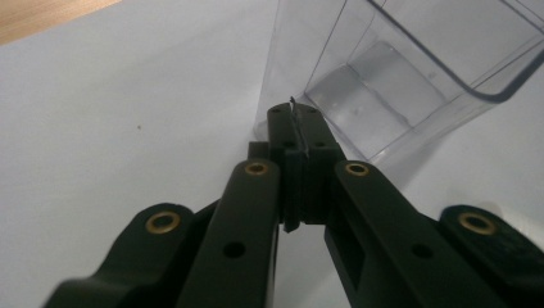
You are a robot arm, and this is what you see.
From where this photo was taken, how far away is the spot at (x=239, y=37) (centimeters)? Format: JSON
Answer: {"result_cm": 18.3}
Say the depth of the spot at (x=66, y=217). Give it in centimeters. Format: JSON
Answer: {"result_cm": 12.5}
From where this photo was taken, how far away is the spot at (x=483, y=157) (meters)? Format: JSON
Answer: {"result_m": 0.171}
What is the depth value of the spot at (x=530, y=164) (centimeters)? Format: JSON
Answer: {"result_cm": 17.5}
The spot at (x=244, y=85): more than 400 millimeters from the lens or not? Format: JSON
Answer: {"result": false}
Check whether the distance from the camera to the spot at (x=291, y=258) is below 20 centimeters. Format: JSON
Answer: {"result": true}
